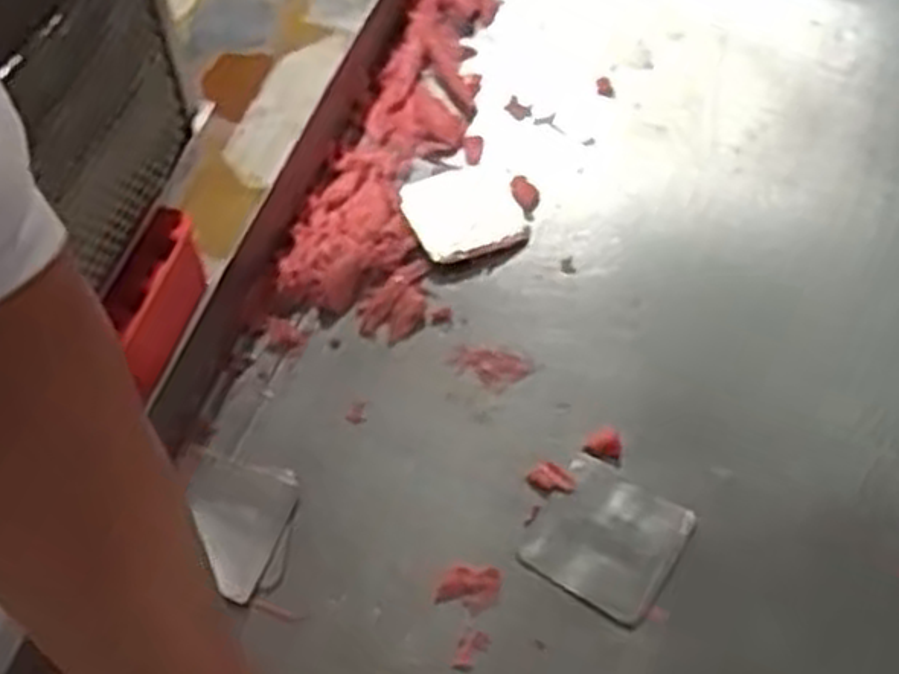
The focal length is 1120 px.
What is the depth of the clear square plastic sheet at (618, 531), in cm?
69.1
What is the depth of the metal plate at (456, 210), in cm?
83.5
